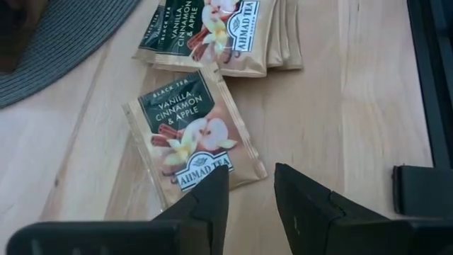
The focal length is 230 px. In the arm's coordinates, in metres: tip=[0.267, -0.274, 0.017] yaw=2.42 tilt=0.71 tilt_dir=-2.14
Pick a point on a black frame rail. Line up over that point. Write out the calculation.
Black frame rail: at (425, 78)
Where the gripper would land: (252, 178)
Error right in the picture ~ 0.106 m
Error up in the picture ~ 0.055 m
Picture right, in the arm's axes = (cos(yaw), sin(yaw)) = (cos(2.42), sin(2.42)) = (-0.751, 0.661)
Picture up, in the arm's axes = (-sin(yaw), cos(yaw)) = (-0.661, -0.751)
Move = error right * picture right + error up * picture up = 0.106 * (-0.751, 0.661) + 0.055 * (-0.661, -0.751) = (-0.116, 0.029) m
Goal = tip + move = (0.267, -0.274) + (-0.116, 0.029) = (0.151, -0.245) m
Length of the move = sqrt((-0.116)**2 + 0.029**2) = 0.120 m
Already lined up (within 0.02 m)? 0.120 >= 0.02, so no
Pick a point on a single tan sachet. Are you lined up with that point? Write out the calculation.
Single tan sachet: at (187, 134)
Where the gripper would land: (252, 178)
Error right in the picture ~ -0.038 m
Error up in the picture ~ 0.027 m
Picture right, in the arm's axes = (cos(yaw), sin(yaw)) = (cos(2.42), sin(2.42)) = (-0.751, 0.661)
Picture up, in the arm's axes = (-sin(yaw), cos(yaw)) = (-0.661, -0.751)
Move = error right * picture right + error up * picture up = -0.038 * (-0.751, 0.661) + 0.027 * (-0.661, -0.751) = (0.011, -0.045) m
Goal = tip + move = (0.267, -0.274) + (0.011, -0.045) = (0.278, -0.319) m
Length of the move = sqrt(0.011**2 + (-0.045)**2) = 0.046 m
Lined up (within 0.02 m)? 0.046 >= 0.02, so no
